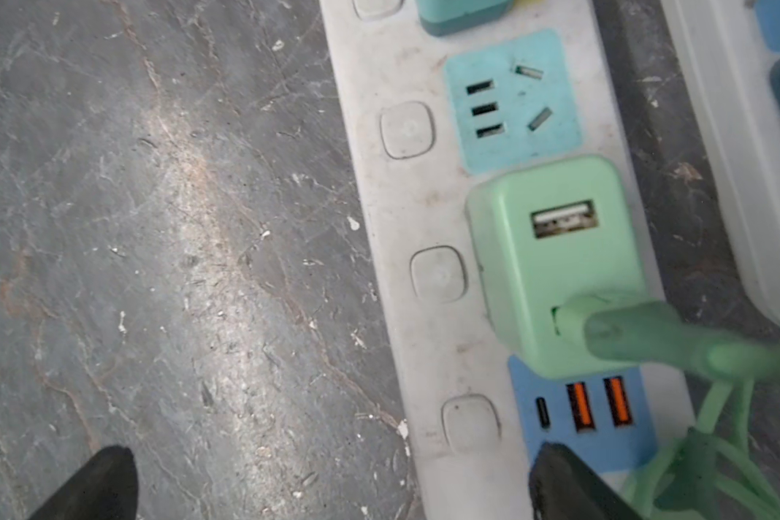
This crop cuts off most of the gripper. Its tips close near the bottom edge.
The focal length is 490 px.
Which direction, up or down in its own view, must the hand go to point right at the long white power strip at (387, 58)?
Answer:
up
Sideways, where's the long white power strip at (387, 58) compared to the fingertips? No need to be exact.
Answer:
15 millimeters to the right
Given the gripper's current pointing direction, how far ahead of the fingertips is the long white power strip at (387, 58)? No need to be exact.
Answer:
about 95 millimeters
